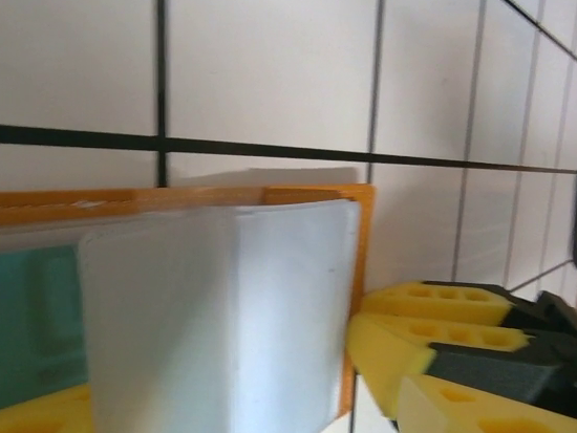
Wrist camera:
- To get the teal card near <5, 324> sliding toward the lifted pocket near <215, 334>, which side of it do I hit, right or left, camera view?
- Left
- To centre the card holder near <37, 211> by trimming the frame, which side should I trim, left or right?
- Right
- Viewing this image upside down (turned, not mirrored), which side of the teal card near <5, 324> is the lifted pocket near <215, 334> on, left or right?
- Left
